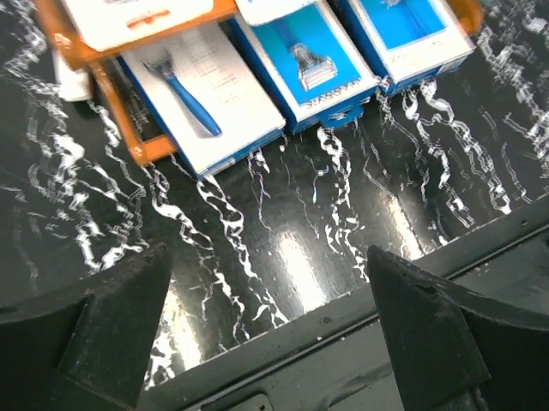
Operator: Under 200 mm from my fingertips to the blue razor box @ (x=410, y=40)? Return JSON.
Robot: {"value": false}
